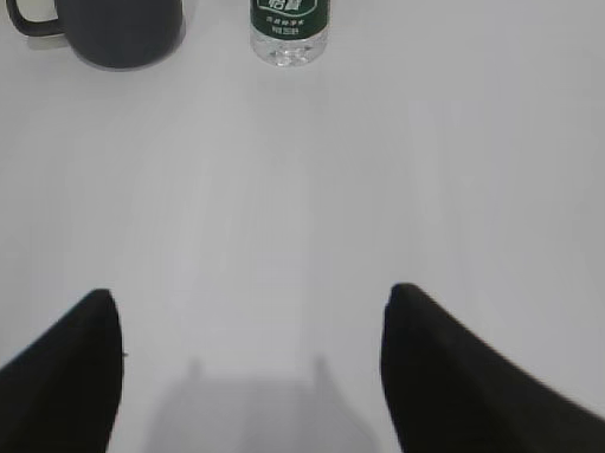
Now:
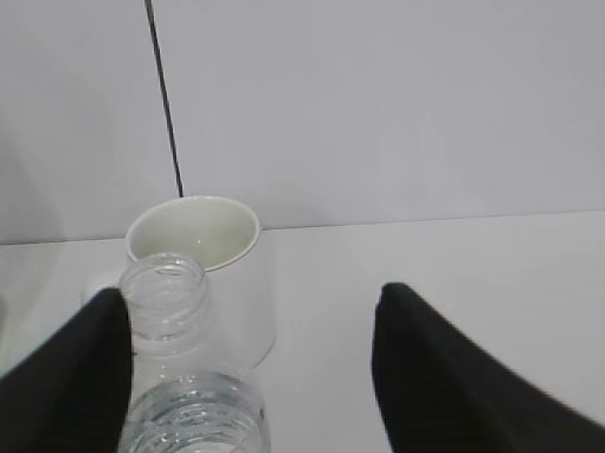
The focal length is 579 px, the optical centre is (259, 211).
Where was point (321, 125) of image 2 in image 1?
out of view
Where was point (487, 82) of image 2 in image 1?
out of view
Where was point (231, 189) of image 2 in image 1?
out of view
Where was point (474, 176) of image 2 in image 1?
out of view
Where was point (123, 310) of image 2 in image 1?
on the gripper
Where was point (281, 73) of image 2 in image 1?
out of view
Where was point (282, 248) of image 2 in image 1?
out of view
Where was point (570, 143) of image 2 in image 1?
out of view
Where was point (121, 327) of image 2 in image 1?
on the gripper
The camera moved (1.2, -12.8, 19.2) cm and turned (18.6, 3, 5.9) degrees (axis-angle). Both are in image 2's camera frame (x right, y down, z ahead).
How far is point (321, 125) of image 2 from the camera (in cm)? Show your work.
Match in image 1: out of view, so can't triangulate
Depth by eye ≈ 43.9 cm
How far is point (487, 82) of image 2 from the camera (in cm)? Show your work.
Match in image 1: out of view, so can't triangulate
Depth by eye ≈ 41.6 cm
